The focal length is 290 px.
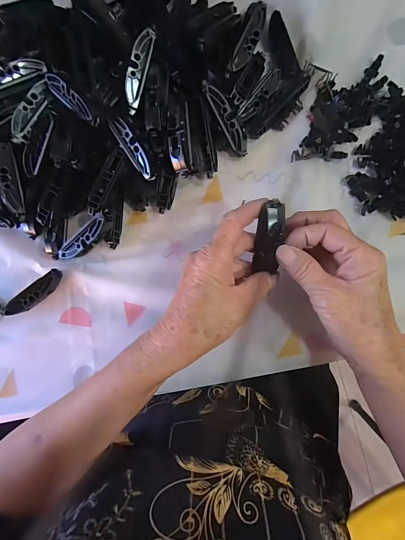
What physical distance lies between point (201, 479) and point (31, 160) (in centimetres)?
34.1

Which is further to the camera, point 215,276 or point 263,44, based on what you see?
point 263,44

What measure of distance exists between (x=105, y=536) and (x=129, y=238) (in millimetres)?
256

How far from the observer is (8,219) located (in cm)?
31.7

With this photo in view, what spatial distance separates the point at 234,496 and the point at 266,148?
0.334 m

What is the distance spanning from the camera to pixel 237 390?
36.8cm

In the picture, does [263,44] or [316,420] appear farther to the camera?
[316,420]

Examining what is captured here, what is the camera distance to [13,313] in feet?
1.074

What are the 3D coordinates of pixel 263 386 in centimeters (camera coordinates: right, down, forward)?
(8.1, 15.4, 38.7)

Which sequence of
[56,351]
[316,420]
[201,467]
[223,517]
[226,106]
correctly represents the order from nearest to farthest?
[223,517] → [201,467] → [226,106] → [56,351] → [316,420]

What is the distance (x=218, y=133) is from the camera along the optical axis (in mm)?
315

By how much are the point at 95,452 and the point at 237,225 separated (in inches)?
8.90

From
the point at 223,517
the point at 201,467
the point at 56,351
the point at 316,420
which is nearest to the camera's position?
the point at 223,517

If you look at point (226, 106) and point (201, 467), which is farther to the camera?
point (226, 106)

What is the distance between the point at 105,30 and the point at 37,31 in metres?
0.078

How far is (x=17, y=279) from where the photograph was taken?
34.3cm

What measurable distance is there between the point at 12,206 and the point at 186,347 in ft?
0.811

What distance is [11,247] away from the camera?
0.344 metres

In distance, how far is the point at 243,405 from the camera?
0.351 m

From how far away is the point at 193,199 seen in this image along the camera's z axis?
0.331m

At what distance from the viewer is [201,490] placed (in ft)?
0.781

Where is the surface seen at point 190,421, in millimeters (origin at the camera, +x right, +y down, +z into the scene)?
(-13, 159, 308)

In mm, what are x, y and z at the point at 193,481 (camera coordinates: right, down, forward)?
(-7, 176, 242)
